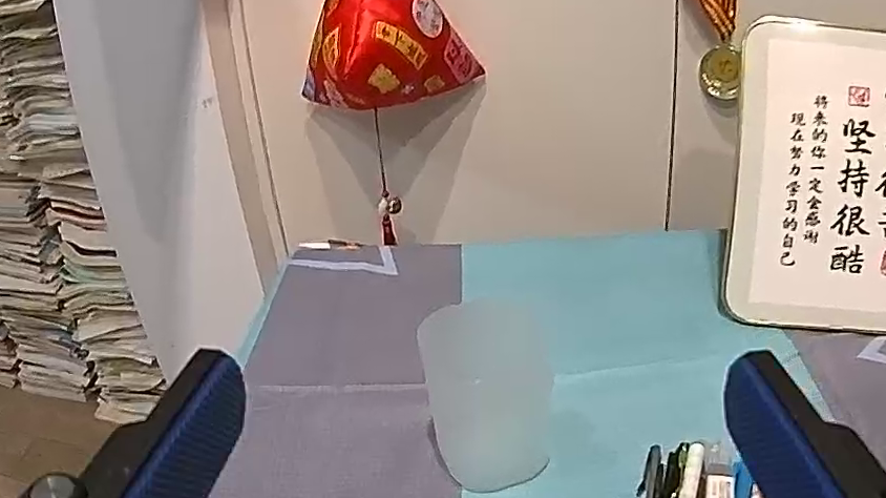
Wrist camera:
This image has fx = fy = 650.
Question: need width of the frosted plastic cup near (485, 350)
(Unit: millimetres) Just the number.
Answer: 66

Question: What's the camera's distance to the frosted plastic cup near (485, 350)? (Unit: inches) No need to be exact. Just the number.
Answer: 14

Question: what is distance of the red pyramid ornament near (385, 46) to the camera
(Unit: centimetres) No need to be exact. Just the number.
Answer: 60

